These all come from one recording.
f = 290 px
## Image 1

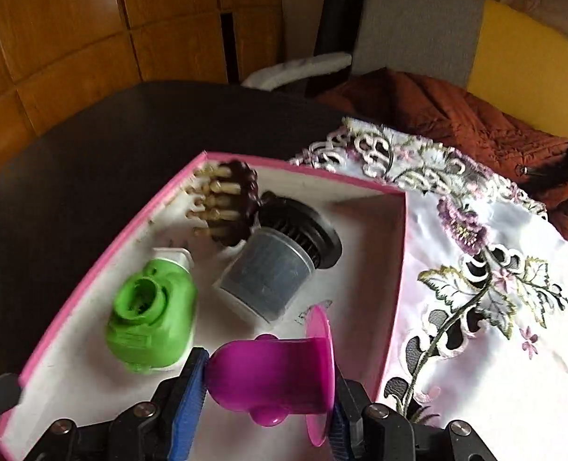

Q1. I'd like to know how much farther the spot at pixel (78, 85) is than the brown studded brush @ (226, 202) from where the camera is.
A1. 426 millimetres

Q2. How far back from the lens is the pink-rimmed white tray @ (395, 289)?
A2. 156 millimetres

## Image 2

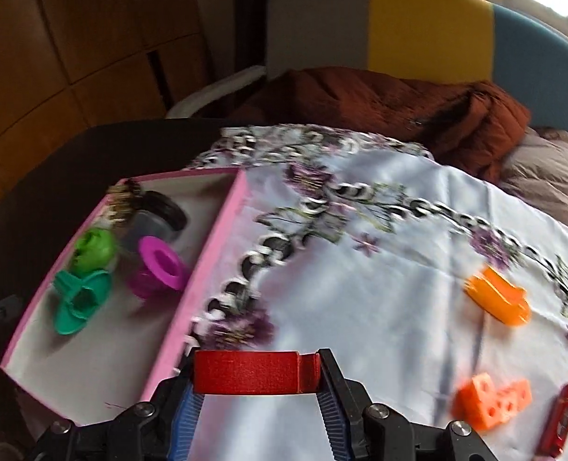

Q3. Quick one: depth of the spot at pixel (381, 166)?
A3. 364 millimetres

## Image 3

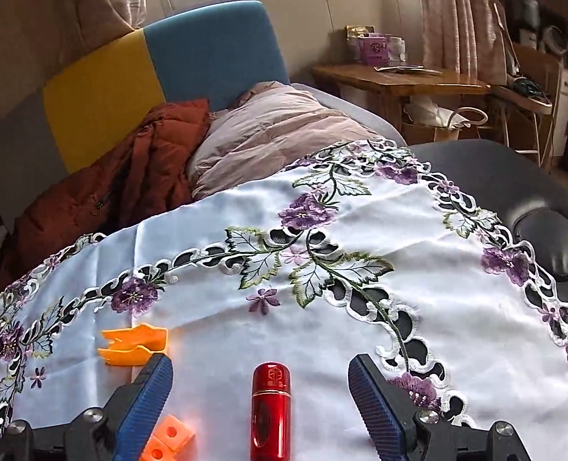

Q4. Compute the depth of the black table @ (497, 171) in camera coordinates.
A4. 360 millimetres

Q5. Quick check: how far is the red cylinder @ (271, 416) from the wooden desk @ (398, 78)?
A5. 923 millimetres

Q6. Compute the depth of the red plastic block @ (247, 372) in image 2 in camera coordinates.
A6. 88 millimetres

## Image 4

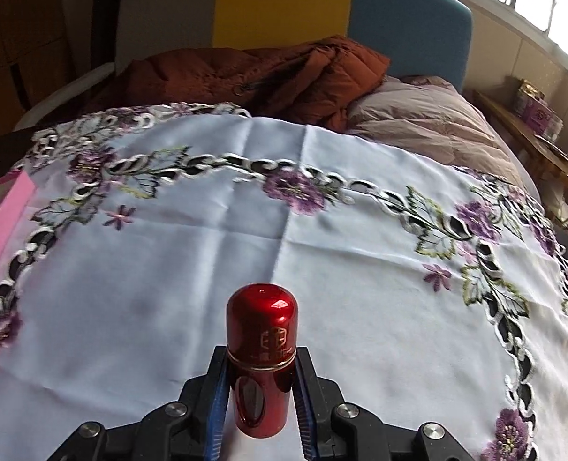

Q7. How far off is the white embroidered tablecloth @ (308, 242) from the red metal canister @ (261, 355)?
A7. 131 millimetres

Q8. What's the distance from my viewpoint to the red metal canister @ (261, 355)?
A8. 96 millimetres

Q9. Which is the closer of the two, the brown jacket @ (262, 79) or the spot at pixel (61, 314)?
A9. the spot at pixel (61, 314)

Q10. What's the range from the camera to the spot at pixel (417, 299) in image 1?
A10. 184 millimetres

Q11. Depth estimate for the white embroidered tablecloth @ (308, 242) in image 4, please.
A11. 219 millimetres

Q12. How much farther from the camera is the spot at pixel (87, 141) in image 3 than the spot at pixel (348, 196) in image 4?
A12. 445 millimetres

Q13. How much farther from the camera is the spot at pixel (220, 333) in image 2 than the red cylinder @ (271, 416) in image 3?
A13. 66 millimetres

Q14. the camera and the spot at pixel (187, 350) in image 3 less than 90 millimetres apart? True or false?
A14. false

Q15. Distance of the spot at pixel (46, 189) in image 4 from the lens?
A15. 235 millimetres

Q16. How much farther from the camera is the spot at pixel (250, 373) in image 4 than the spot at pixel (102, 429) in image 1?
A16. 40 millimetres

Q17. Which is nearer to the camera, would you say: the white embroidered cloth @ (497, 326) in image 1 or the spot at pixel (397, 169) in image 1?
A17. the white embroidered cloth @ (497, 326) in image 1

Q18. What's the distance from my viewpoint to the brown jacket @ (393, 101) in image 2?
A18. 614 millimetres

